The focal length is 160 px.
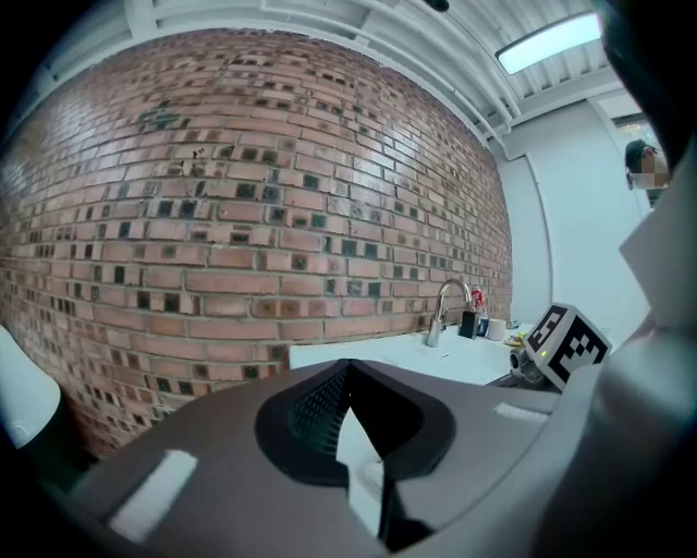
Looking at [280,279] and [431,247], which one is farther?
[431,247]

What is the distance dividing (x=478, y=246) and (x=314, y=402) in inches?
45.16

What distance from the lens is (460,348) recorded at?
55.2cm

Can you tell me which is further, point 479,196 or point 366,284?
point 479,196

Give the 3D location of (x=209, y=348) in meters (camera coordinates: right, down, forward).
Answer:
(-0.354, 0.178, 0.328)

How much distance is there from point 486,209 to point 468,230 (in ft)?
1.347

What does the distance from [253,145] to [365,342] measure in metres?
0.694

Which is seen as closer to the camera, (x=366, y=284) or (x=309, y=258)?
(x=309, y=258)

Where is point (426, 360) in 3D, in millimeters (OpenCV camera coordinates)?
(255, 265, 472)

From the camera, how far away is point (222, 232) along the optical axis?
1.129 feet

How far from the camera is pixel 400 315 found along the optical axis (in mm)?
570

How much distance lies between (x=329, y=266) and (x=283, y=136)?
435mm

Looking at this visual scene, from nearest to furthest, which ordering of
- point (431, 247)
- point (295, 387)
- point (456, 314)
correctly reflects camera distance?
1. point (295, 387)
2. point (431, 247)
3. point (456, 314)

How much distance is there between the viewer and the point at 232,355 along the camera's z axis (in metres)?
0.353

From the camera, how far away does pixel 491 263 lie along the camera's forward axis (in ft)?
3.041

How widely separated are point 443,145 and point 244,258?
1173 millimetres

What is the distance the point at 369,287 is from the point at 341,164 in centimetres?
41.5

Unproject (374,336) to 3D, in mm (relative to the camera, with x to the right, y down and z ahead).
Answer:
(87, 192, 525)

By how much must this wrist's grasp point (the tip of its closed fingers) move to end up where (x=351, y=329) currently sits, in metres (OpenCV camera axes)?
(0.002, 0.103, 0.381)

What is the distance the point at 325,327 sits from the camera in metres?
0.457

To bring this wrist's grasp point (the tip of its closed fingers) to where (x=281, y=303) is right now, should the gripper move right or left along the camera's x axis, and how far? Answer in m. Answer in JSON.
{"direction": "left", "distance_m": 0.181}

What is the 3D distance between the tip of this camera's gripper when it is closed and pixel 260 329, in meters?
0.369

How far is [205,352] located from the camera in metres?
0.322

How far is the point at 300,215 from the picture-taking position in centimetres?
42.4

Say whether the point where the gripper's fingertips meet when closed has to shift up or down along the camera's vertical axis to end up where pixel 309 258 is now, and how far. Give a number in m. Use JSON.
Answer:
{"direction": "up", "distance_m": 0.108}

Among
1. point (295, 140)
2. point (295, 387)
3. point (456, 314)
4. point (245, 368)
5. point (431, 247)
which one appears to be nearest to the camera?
point (295, 387)

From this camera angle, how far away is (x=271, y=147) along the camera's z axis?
1.252 ft
